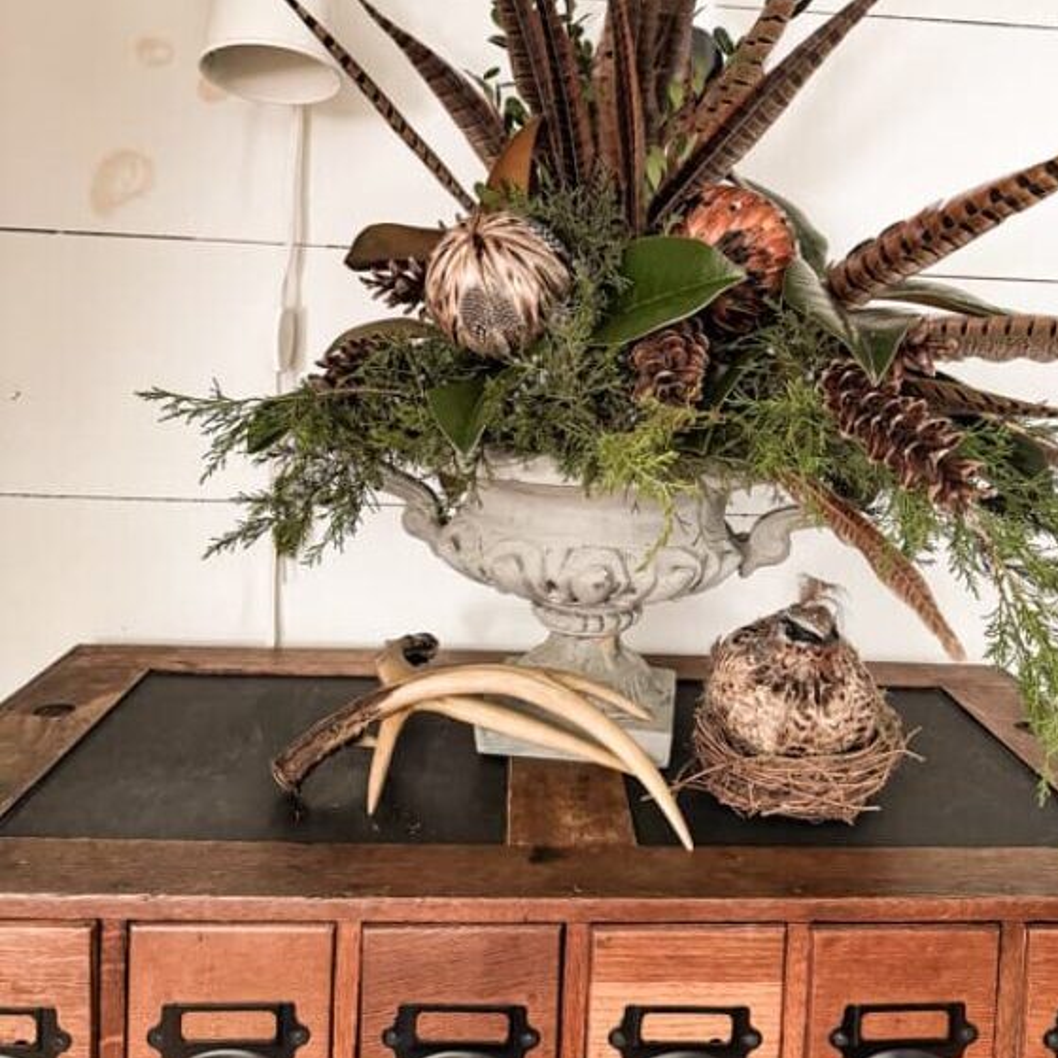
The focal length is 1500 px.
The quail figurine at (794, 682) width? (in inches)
About 5 in across.

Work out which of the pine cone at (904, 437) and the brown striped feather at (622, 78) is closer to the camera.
The pine cone is closer.

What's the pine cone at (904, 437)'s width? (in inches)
Roughly 2 in.

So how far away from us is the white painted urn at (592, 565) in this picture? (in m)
Looks like 1.14 m.

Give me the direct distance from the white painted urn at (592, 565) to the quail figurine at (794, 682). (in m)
~0.17 m

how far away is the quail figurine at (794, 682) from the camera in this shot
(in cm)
Roughly 112 cm from the viewpoint.

